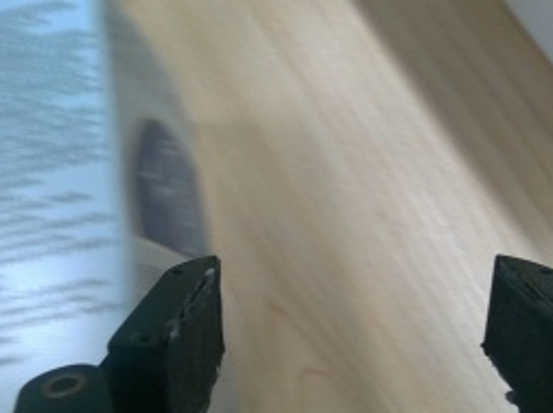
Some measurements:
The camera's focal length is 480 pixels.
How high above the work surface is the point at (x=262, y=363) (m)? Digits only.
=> 0.000
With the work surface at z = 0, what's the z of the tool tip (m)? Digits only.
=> 0.076
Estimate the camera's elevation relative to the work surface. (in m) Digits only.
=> 0.189
